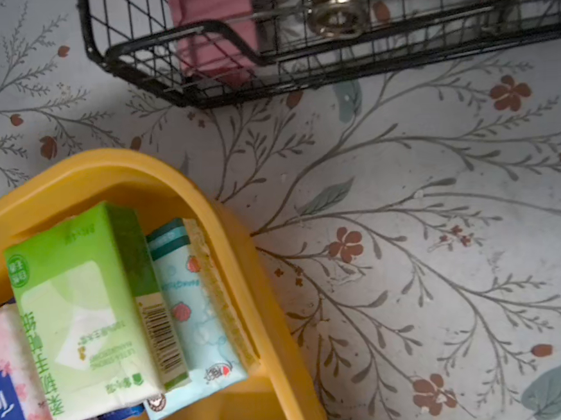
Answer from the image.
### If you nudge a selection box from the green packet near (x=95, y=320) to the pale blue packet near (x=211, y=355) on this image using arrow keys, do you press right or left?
right

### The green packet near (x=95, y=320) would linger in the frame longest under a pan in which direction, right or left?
left

